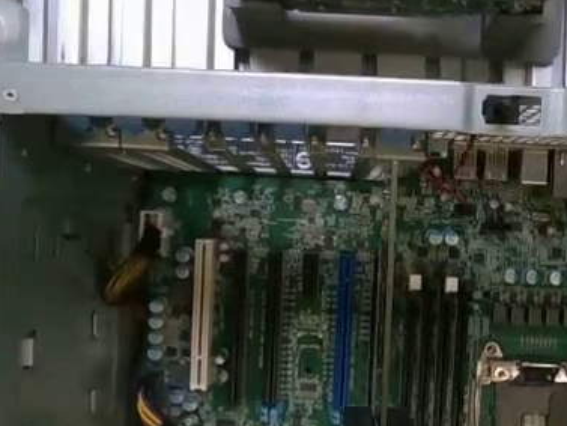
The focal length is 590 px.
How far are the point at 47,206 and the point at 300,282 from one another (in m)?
0.15

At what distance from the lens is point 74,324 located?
27.5cm

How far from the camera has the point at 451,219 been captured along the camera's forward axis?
0.34 metres

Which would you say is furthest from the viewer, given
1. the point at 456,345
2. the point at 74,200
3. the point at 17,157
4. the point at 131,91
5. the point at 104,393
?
the point at 456,345

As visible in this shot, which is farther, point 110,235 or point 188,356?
point 188,356

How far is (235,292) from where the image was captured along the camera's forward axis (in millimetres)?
346

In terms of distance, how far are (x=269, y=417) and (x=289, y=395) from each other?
0.02 meters

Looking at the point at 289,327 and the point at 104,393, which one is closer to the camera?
the point at 104,393

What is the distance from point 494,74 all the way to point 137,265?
243 millimetres

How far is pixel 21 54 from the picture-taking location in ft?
0.79

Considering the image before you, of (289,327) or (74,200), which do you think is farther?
(289,327)

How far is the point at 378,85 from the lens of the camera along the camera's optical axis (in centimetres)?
19.7

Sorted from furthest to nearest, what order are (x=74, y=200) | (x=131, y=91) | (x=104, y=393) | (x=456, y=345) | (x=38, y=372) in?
(x=456, y=345)
(x=104, y=393)
(x=74, y=200)
(x=38, y=372)
(x=131, y=91)

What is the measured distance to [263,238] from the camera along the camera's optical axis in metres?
0.35

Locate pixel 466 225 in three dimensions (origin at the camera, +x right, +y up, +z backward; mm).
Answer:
(108, -7, -341)

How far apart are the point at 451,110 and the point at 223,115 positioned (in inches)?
2.99

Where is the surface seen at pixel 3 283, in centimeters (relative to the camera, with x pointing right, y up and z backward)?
(-9.8, -2.5, -21.6)

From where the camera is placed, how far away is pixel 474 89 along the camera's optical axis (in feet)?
0.64

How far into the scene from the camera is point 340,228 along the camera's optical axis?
34.8 centimetres

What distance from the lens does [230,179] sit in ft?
1.16

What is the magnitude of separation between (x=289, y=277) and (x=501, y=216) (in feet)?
0.43

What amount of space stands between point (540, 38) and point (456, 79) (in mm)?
57

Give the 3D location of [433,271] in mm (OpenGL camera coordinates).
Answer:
(89, -35, -342)
